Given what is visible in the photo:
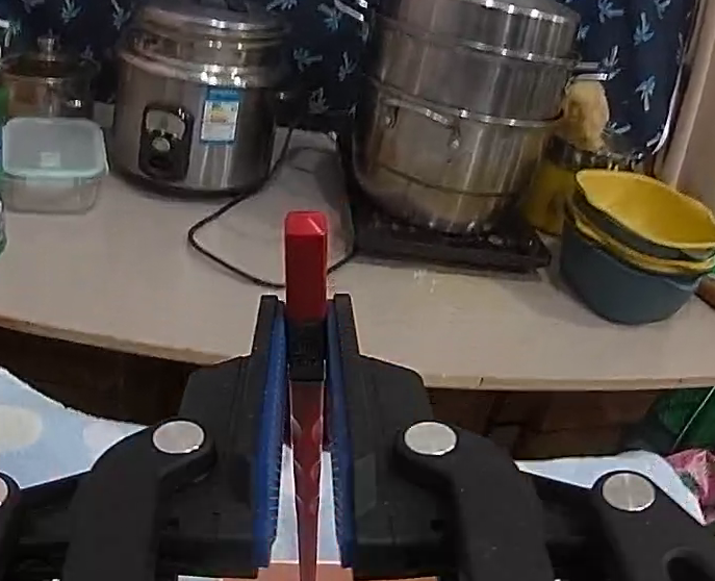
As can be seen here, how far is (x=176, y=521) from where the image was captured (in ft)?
0.242

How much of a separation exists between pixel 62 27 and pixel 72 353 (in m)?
0.649

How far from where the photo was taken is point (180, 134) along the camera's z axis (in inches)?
31.32

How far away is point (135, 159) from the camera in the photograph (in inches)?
32.35

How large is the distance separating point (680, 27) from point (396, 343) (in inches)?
32.19

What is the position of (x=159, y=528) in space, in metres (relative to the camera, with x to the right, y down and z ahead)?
(-0.022, 0.028, 0.068)

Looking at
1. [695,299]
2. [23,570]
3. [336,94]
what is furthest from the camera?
[336,94]

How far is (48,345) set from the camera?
2.237 ft

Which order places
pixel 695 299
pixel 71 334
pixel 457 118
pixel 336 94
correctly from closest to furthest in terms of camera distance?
pixel 71 334
pixel 457 118
pixel 695 299
pixel 336 94

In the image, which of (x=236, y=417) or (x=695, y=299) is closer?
(x=236, y=417)

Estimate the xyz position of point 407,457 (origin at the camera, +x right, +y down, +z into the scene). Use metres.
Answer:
(0.007, 0.022, 0.081)

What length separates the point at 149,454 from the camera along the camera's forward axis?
0.257 ft

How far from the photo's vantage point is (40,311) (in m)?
0.601

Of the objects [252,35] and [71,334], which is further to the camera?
[252,35]

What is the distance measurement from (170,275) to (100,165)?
0.610ft

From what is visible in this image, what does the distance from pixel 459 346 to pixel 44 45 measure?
0.810 m

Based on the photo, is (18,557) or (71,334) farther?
(71,334)

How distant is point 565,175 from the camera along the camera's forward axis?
95.4cm

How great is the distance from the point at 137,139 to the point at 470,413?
1.964 feet

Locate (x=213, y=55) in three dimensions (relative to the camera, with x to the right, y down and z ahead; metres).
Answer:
(-0.185, -0.299, 0.770)

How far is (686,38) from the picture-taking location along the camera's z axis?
3.309 ft

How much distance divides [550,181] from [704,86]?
0.385 m

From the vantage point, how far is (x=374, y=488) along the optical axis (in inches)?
3.13
